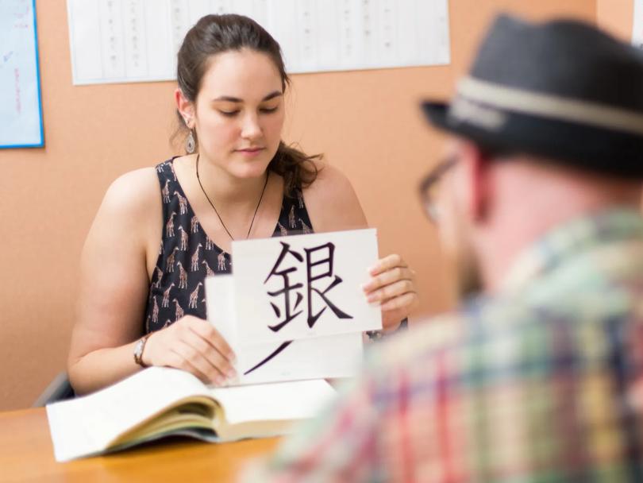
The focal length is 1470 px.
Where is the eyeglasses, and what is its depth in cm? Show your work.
Position in the image: (434, 186)
Edge pixels: (426, 216), (449, 156)
Span in the image = sqrt((449 - 426)**2 + (216 - 156)**2) = 64 px
Physical span ~ 6.3 cm
Depth = focal length * physical span / span in the image = 1470 * 6.3 / 64 = 144.7 cm
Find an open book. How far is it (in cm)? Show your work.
Position in the image: (179, 411)
Edge pixels: (50, 424), (333, 398)
Span in the image = sqrt((333 - 50)**2 + (424 - 398)**2) = 284 px
Physical span ~ 38.4 cm
Depth = focal length * physical span / span in the image = 1470 * 38.4 / 284 = 198.8 cm
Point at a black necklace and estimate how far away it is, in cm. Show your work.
Position in the image: (218, 214)
Edge pixels: (196, 175), (255, 221)
Span in the image = sqrt((255 - 196)**2 + (221 - 175)**2) = 75 px
Physical span ~ 13.0 cm
Depth = focal length * physical span / span in the image = 1470 * 13.0 / 75 = 254.8 cm
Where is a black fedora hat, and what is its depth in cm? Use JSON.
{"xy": [564, 99], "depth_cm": 131.4}
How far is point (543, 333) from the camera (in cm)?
125.0
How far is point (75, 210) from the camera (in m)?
3.12
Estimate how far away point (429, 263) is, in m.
3.43
